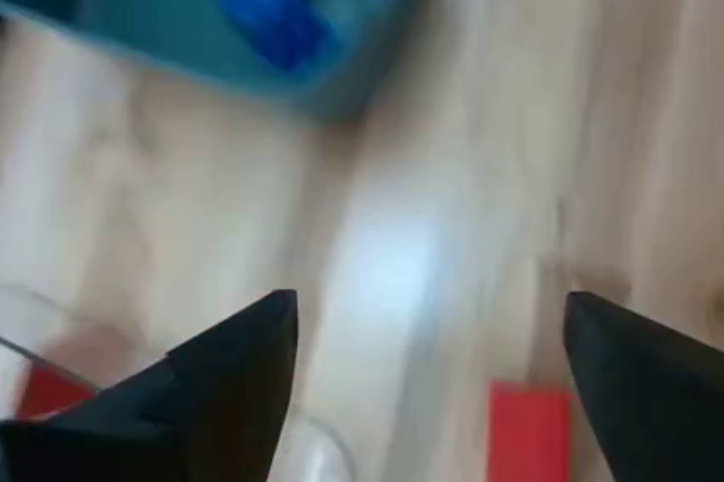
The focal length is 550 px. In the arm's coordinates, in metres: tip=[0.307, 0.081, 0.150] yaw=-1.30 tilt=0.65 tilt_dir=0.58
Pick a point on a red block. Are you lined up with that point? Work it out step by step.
Red block: pixel (528, 445)
Going straight down, the gripper lands at: (483, 346)
Gap right in the picture: about 0.016 m
Gap up in the picture: about -0.038 m
Picture right, in the arm's axes = (cos(yaw), sin(yaw)) = (cos(-1.30), sin(-1.30)) = (0.267, -0.964)
Picture up, in the arm's axes = (-sin(yaw), cos(yaw)) = (0.964, 0.267)
Move = gap right * picture right + gap up * picture up = 0.016 * (0.267, -0.964) + (-0.038) * (0.964, 0.267) = (-0.032, -0.026) m
Goal = tip + move = (0.307, 0.081) + (-0.032, -0.026) = (0.275, 0.055) m
Length of the move = sqrt((-0.032)^2 + (-0.026)^2) = 0.041 m
Lined up (within 0.02 m)? 0.041 >= 0.02, so no
